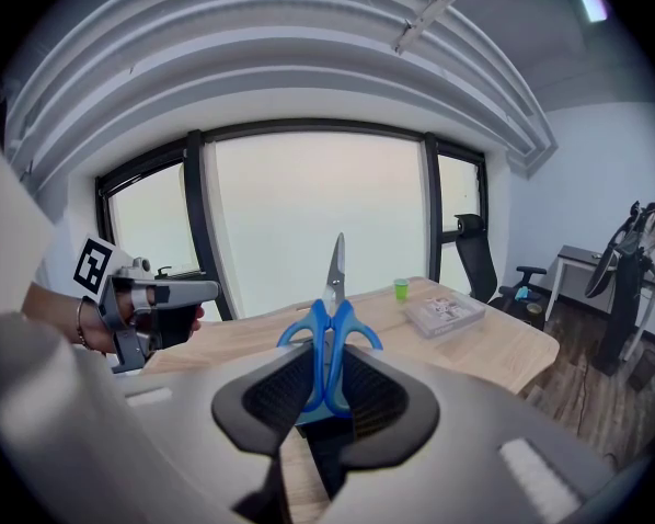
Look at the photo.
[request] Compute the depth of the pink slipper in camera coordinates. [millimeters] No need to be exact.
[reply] no pink slipper in view
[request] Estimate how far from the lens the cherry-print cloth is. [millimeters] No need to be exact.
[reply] not found
